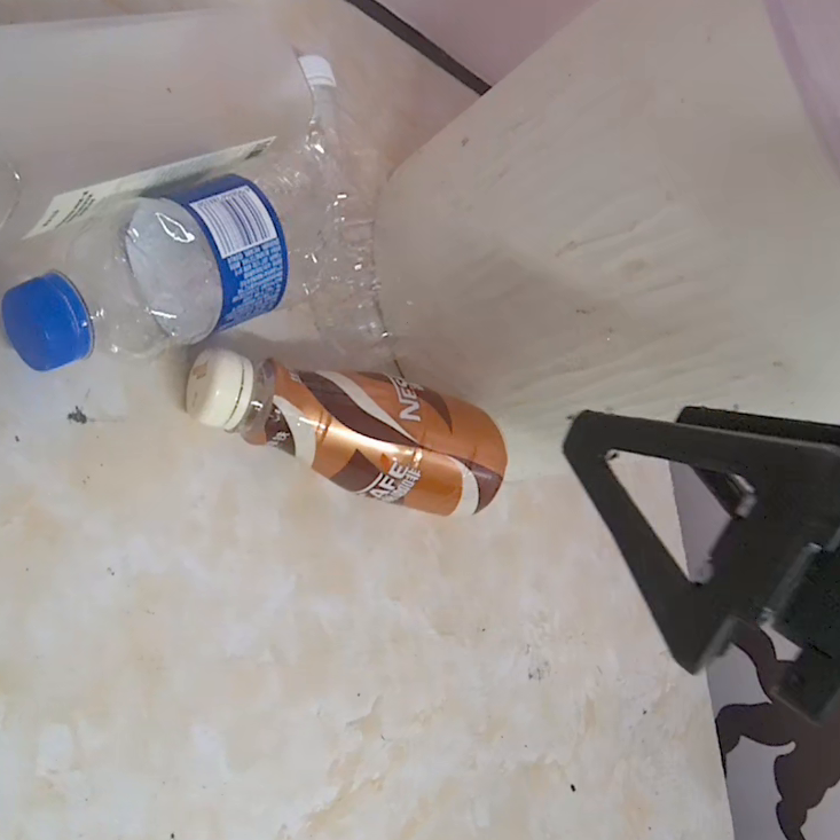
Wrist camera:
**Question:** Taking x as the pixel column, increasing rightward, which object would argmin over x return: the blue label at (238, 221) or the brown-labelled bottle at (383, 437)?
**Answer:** The blue label

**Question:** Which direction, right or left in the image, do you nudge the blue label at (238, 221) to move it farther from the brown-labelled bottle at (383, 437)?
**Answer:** Left

